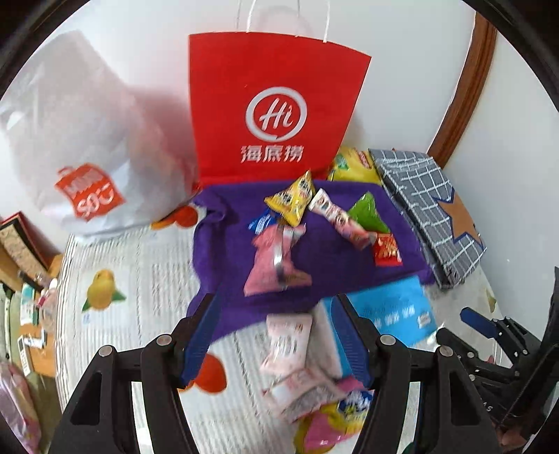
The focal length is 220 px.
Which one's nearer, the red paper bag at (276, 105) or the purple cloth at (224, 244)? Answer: the red paper bag
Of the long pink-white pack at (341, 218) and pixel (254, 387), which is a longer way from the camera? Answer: the long pink-white pack at (341, 218)
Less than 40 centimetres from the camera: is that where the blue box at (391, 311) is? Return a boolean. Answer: true
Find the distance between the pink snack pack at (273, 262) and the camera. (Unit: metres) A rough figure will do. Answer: roughly 0.25 metres
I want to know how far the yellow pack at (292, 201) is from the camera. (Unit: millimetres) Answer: roughly 324 millimetres
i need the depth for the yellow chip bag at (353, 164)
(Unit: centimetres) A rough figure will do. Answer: roughly 40 centimetres
